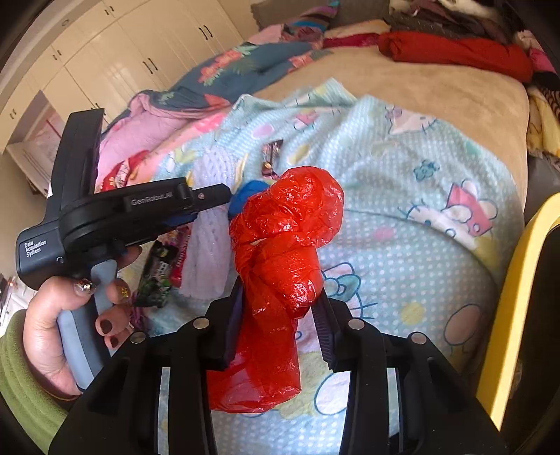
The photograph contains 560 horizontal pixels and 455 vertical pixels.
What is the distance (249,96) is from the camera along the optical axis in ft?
1.331

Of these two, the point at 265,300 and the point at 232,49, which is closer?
the point at 265,300

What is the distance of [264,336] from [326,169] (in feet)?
0.612

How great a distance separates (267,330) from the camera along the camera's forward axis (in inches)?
3.75

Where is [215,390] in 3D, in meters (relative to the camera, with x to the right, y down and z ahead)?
(-0.031, 0.080, 0.081)

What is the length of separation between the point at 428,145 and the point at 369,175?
0.250 feet

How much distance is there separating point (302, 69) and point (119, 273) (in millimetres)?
860

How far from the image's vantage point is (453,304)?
0.102 meters

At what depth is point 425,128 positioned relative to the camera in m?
0.175

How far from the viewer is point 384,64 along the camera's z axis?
1.364 feet

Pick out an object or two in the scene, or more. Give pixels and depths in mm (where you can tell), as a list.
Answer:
- crumpled red plastic bag (286, 224): 108 mm
- blue scrap (247, 193)

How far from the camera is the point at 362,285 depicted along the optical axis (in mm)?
138

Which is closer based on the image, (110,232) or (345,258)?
(110,232)

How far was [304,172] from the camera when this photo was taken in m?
0.118

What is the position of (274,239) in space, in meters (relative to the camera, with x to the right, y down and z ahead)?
(-0.002, 0.005, 0.108)

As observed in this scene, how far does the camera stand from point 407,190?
15.4 centimetres

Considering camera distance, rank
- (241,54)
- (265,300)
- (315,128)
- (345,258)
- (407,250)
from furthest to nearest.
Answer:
(241,54)
(315,128)
(345,258)
(407,250)
(265,300)

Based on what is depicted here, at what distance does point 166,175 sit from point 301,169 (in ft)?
1.301
